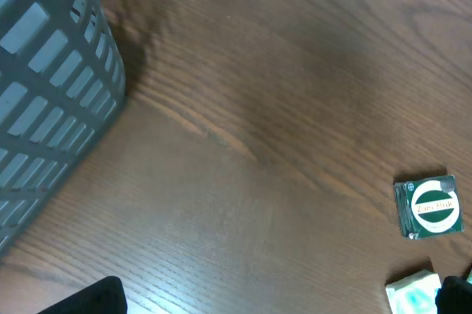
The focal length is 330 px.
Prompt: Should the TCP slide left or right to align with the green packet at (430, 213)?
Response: right

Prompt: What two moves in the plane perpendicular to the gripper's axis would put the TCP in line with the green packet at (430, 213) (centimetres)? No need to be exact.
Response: right by 16; down by 11

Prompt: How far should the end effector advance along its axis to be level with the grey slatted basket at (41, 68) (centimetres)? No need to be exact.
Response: 12

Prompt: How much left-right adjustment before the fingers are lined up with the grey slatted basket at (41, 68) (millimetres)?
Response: left by 133

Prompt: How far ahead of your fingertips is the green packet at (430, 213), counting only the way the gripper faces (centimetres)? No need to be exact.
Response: 22

